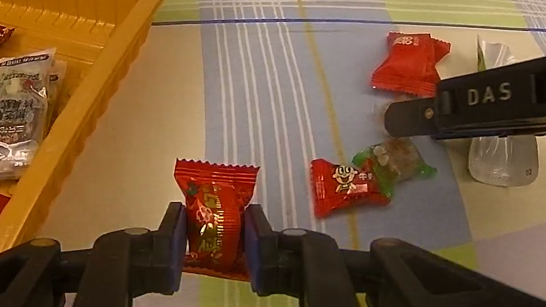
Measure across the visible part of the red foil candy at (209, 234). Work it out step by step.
Actual span ≈ 4.1 cm
Opposite edges: (206, 273), (217, 164)
Span in pixels = √((217 − 206)² + (273 − 164)²) = 110 px
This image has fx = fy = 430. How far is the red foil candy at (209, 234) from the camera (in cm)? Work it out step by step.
Distance from the camera = focal length × actual span / span in pixels = 430 × 4.1 / 110 = 16.0 cm
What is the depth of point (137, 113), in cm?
25.2
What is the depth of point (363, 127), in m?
0.25
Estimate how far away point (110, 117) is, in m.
0.25
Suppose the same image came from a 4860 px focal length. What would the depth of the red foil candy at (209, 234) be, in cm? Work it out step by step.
Distance from the camera = focal length × actual span / span in pixels = 4860 × 4.1 / 110 = 181.1 cm
